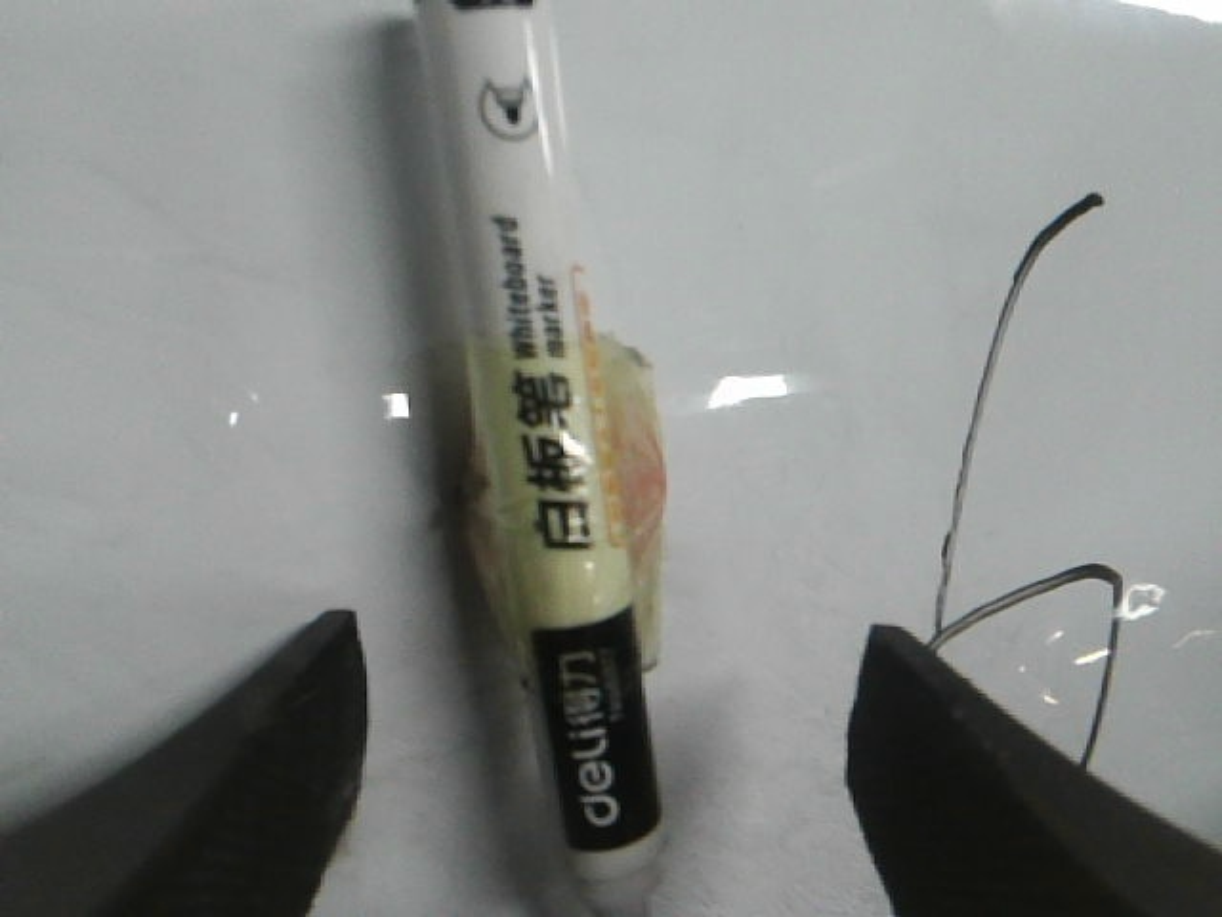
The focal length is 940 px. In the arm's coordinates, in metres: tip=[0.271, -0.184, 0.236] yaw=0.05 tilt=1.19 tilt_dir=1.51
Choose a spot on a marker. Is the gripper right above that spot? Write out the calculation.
Marker: at (489, 52)
Going straight down, the gripper lands at: (609, 688)
Gap right in the picture: about -0.032 m
Gap up in the picture: about 0.039 m
Picture right, in the arm's axes = (cos(yaw), sin(yaw)) = (cos(0.05), sin(0.05)) = (0.999, 0.050)
Picture up, in the arm's axes = (-sin(yaw), cos(yaw)) = (-0.050, 0.999)
Move = gap right * picture right + gap up * picture up = -0.032 * (0.999, 0.050) + 0.039 * (-0.050, 0.999) = (-0.034, 0.037) m
Goal = tip + move = (0.271, -0.184) + (-0.034, 0.037) = (0.237, -0.147) m
Length of the move = sqrt((-0.034)^2 + 0.037^2) = 0.050 m
Lined up (within 0.02 m)? 0.050 >= 0.02, so no
